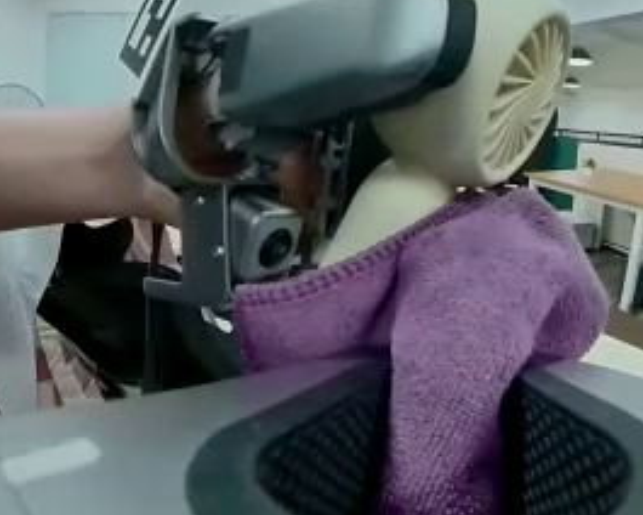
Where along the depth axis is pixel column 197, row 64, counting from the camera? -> 13.3 cm.
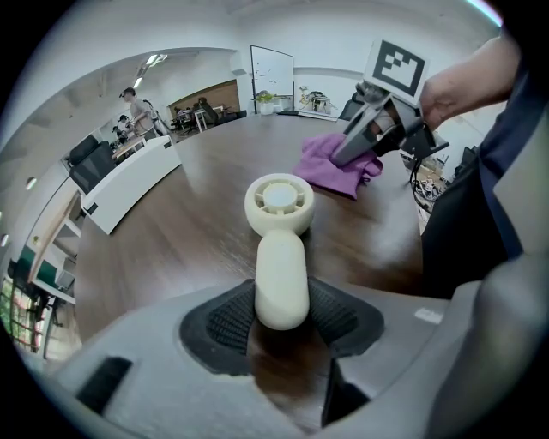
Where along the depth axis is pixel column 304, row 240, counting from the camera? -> 14.0 cm.
